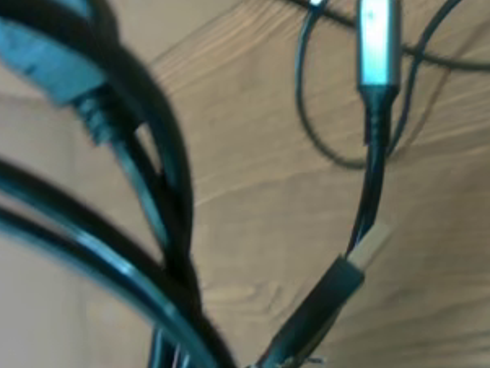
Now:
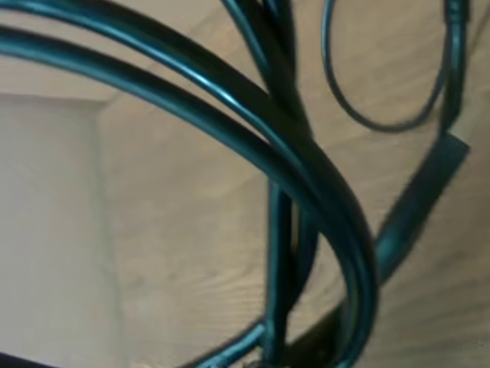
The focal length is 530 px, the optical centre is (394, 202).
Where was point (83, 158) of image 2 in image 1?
[58, 158]
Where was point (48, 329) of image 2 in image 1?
[8, 327]
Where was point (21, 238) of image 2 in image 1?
out of view
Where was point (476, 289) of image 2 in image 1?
[420, 326]
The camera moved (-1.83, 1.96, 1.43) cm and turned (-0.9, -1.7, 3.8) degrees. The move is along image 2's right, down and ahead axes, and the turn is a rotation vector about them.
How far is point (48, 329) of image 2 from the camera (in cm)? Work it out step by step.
In image 1: (8, 327)
Lens distortion: too large to triangulate
Estimated depth ≈ 73.5 cm
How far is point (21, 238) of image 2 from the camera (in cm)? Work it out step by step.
In image 1: out of view, so can't triangulate
Estimated depth ≈ 72.8 cm
